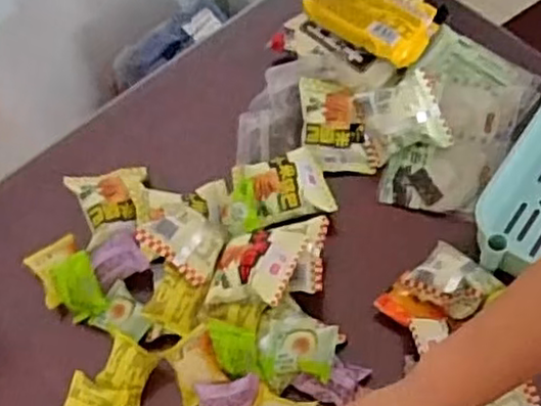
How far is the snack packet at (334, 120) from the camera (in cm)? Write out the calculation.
Edges: (335, 82), (336, 175)
Actual size ≈ 11.3 cm
Size in pixels = √((336 − 335)² + (175 − 82)²) = 93 px
Focal length ≈ 710 px
Depth = focal length × actual size ÷ size in pixels = 710 × 11.3 ÷ 93 = 86.3 cm
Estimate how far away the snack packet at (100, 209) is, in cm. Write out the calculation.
Edges: (64, 186), (148, 186)
Actual size ≈ 9.8 cm
Size in pixels = 148 − 64 = 84 px
Depth = focal length × actual size ÷ size in pixels = 710 × 9.8 ÷ 84 = 82.8 cm
